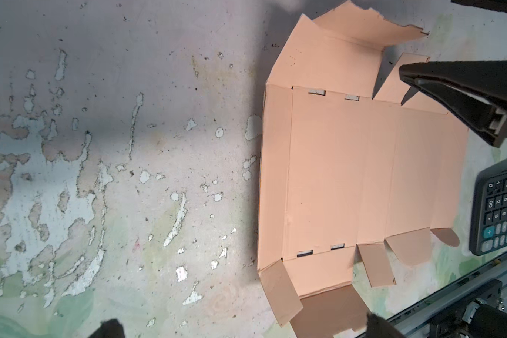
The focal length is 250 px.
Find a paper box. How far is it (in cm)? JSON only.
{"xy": [364, 159], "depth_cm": 26.2}
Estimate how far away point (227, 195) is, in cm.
20.5
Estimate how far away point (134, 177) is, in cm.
17.3
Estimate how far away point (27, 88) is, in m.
0.14
